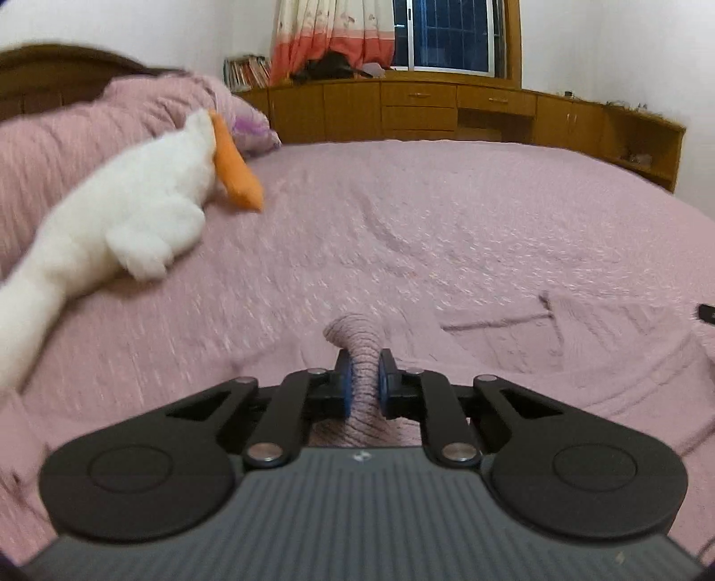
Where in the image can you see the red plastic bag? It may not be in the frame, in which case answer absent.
absent
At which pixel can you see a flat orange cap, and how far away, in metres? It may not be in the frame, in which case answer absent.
absent
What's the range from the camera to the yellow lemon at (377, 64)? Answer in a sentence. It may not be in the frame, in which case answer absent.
absent
